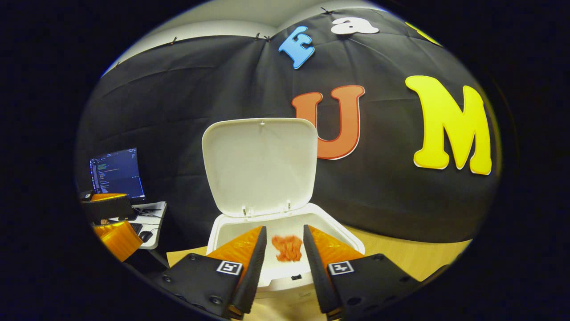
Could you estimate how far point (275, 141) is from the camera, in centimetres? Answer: 23.6 centimetres
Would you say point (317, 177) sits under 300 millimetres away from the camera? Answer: No
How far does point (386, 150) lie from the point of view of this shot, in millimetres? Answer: 337 millimetres
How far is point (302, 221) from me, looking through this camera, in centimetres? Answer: 28.6 centimetres
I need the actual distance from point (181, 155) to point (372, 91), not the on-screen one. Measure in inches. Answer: 37.1 inches
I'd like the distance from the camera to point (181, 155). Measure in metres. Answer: 0.644 metres
